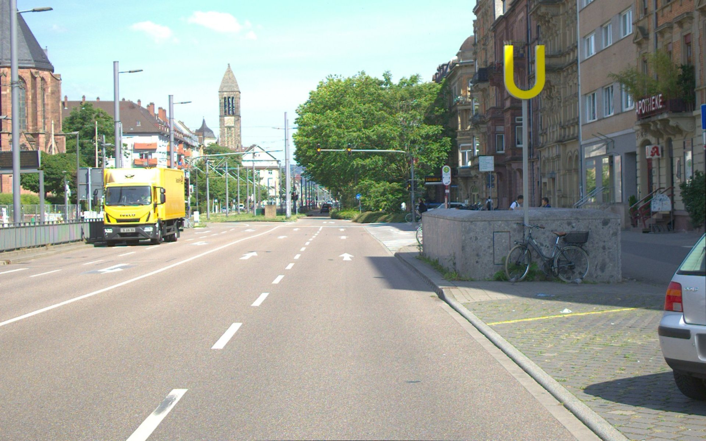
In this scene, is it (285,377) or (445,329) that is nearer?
(285,377)

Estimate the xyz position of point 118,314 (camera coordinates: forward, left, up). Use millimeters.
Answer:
(17083, 3151, -1332)

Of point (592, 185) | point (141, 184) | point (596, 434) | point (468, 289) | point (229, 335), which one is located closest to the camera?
point (596, 434)

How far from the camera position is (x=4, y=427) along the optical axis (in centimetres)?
852

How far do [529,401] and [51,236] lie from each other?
3838cm

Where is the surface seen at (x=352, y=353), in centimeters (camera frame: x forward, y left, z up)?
(1279, -2, -139)

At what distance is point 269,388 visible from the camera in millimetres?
10389

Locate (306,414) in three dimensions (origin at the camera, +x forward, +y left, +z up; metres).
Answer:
(9.10, 0.32, -1.43)

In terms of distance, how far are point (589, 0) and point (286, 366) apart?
198 ft

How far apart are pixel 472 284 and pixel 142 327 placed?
815 centimetres

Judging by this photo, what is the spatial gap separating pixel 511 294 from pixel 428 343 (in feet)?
23.1

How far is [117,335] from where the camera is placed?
14.5 metres

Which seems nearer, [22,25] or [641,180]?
[22,25]

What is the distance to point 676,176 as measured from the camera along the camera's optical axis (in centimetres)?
5170

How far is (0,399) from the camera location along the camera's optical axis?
970 cm

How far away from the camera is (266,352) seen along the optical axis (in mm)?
12925

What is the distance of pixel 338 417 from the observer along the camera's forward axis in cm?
896

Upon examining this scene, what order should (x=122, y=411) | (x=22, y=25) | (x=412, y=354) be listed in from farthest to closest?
(x=22, y=25)
(x=412, y=354)
(x=122, y=411)

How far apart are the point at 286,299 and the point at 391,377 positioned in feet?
30.9

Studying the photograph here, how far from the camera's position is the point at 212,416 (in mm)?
9025

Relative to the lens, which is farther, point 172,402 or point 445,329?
point 445,329

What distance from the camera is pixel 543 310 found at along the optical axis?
1779 centimetres

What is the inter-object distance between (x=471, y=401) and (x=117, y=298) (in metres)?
11.1
